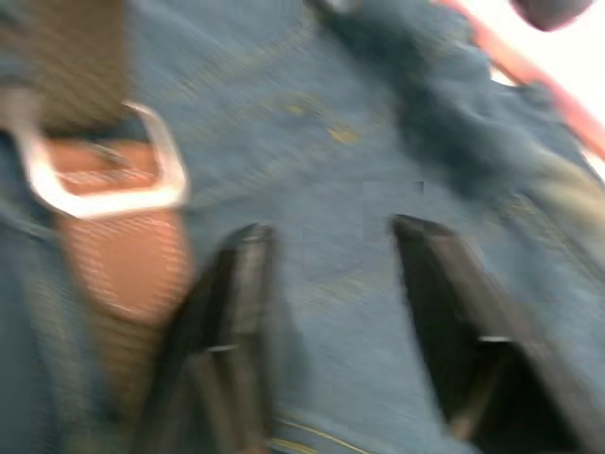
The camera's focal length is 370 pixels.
Along the camera's viewing axis, the spot at <77, 183> is 117 millimetres out.
Along the camera's viewing axis, the spot at <309, 348> is 148 millimetres out.
Along the camera's viewing axis, the spot at <510, 259> is 204 millimetres out.
Along the camera's viewing axis, the spot at <232, 323> is 61 millimetres out.
Along the camera's viewing axis, the spot at <513, 41> is 354 millimetres out.
Along the camera's viewing axis, the spot at <133, 211> is 121 millimetres out.
The distance of the spot at <309, 348> from the spot at <77, 183> is about 101 millimetres.
The actual distance between the spot at <513, 41> and the spot at <133, 211> is close to 388 millimetres.
